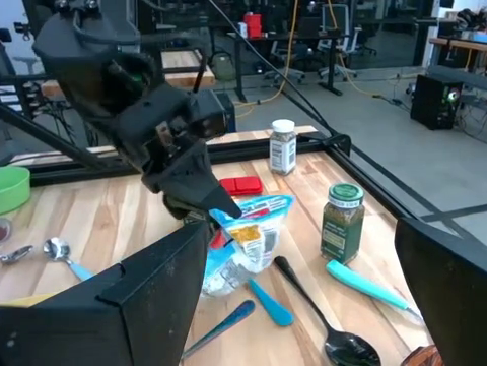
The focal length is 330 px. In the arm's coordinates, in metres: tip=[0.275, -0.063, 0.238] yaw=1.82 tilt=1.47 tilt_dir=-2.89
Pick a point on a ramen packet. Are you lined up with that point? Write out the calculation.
Ramen packet: at (235, 262)
Going straight down, the gripper lands: below the image
Offset right in the image ~ -0.056 m
Offset up in the image ~ 0.156 m
Image right, in the arm's axes = (cos(yaw), sin(yaw)) = (cos(1.82), sin(1.82)) = (-0.247, 0.969)
Image up, in the arm's axes = (-sin(yaw), cos(yaw)) = (-0.969, -0.247)
Move = offset right * image right + offset up * image up = -0.056 * (-0.247, 0.969) + 0.156 * (-0.969, -0.247) = (-0.137, -0.093) m
Goal = tip + move = (0.275, -0.063) + (-0.137, -0.093) = (0.138, -0.156) m
Length of the move = sqrt((-0.137)**2 + (-0.093)**2) = 0.166 m
Lined up (within 0.02 m)? 0.166 >= 0.02, so no
